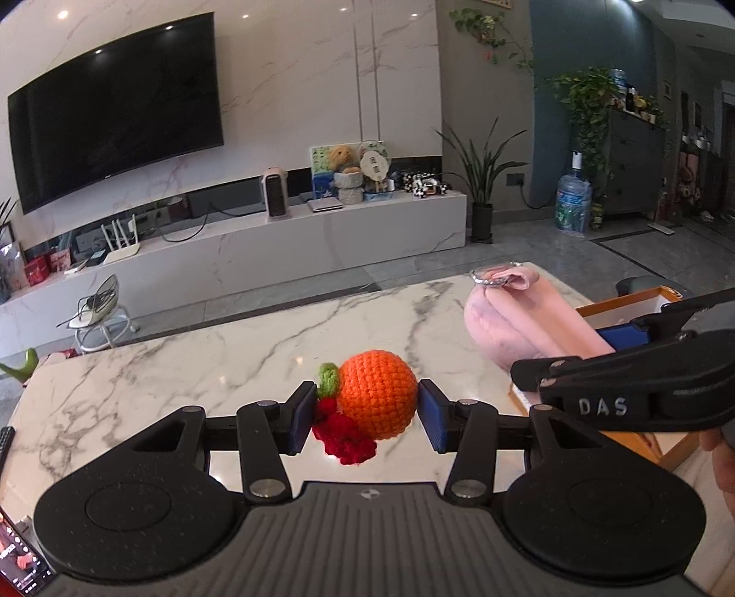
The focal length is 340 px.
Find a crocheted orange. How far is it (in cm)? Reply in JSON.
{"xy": [379, 386], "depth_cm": 13.5}
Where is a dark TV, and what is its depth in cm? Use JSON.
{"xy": [138, 100], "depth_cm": 108.8}
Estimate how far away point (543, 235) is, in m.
2.066
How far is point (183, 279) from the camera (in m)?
1.442
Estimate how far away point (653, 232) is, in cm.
221.9
